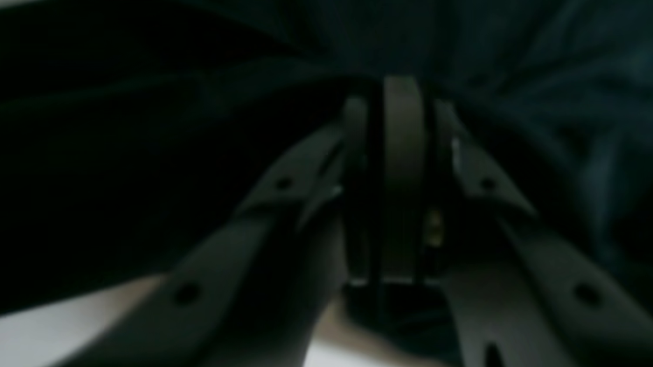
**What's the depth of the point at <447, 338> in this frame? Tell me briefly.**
19.0cm.

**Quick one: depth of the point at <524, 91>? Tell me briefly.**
I'd estimate 19.9cm.

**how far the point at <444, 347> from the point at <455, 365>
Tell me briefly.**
Around 1.7cm, point to point.

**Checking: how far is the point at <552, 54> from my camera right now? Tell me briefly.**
Roughly 20.3cm.

